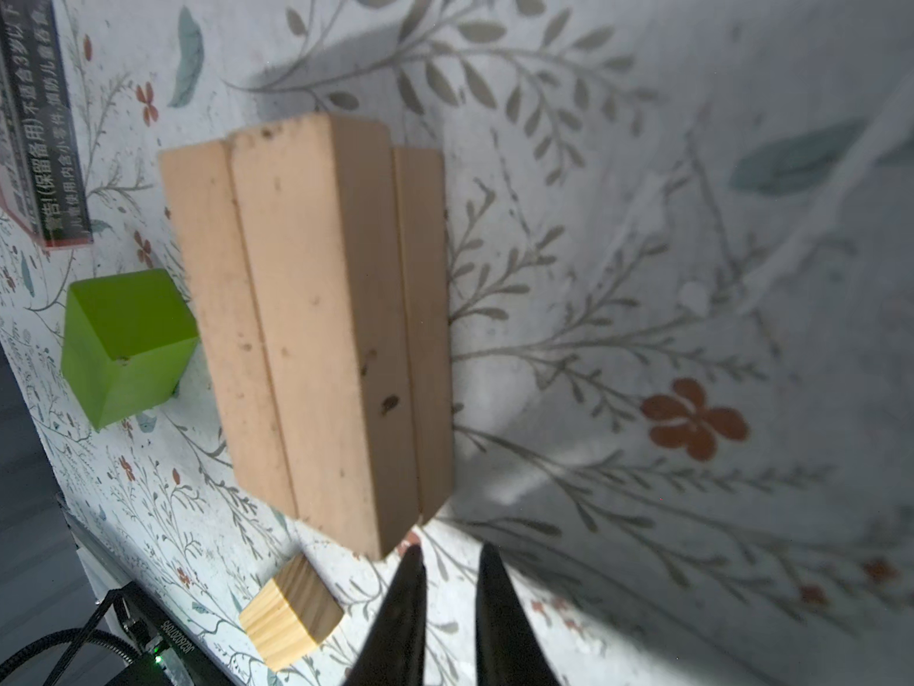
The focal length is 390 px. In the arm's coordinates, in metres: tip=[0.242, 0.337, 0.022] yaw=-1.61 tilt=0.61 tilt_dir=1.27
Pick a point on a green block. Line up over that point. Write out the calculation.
Green block: pixel (130, 334)
Spot straight below the gripper: (470, 536)
Offset right in the picture ≈ -0.122 m
Offset up in the picture ≈ 0.037 m
Picture right, in the arm's axes = (cos(yaw), sin(yaw)) = (cos(-1.61), sin(-1.61)) = (-0.039, -0.999)
Picture up, in the arm's axes = (-sin(yaw), cos(yaw)) = (0.999, -0.039)
Move = offset right × picture right + offset up × picture up = -0.122 × (-0.039, -0.999) + 0.037 × (0.999, -0.039) = (0.042, 0.120) m
New position = tip + move = (0.242, 0.337) + (0.042, 0.120) = (0.284, 0.457) m
Distance to move = √(0.042² + 0.120²) = 0.127 m
Lined up before moving (within 0.02 m)? 0.127 ≥ 0.02, so no
